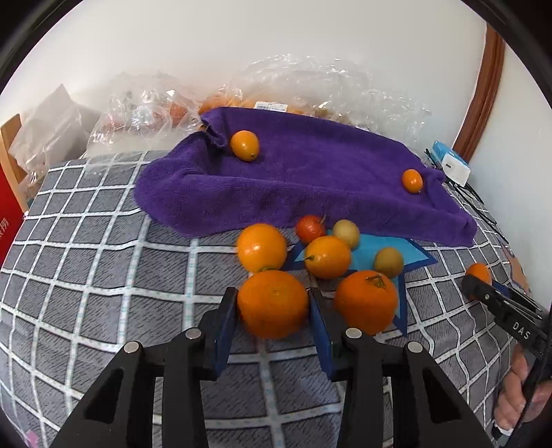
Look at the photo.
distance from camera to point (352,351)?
0.069 metres
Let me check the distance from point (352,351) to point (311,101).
0.428 metres
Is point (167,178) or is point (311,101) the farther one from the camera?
point (311,101)
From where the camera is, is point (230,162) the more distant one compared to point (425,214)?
yes
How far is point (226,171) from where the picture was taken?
0.207 metres
